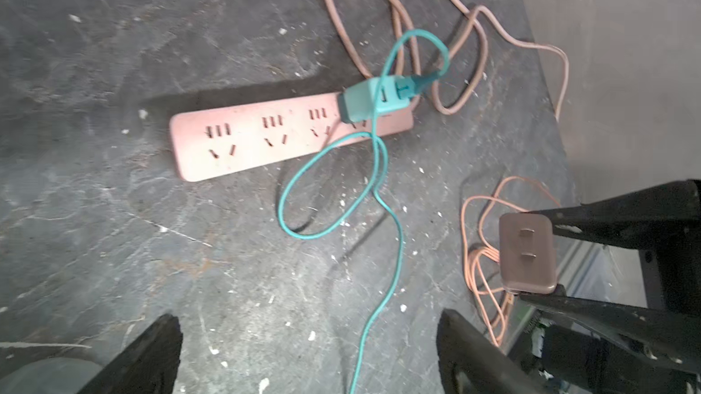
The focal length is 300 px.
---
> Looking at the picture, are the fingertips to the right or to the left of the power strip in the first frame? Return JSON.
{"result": "right"}
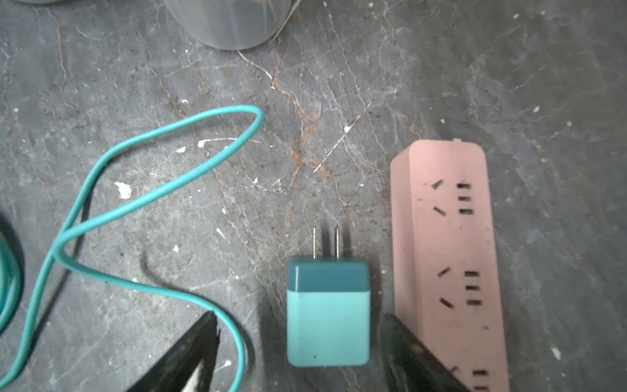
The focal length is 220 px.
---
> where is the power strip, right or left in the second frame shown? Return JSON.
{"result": "right"}
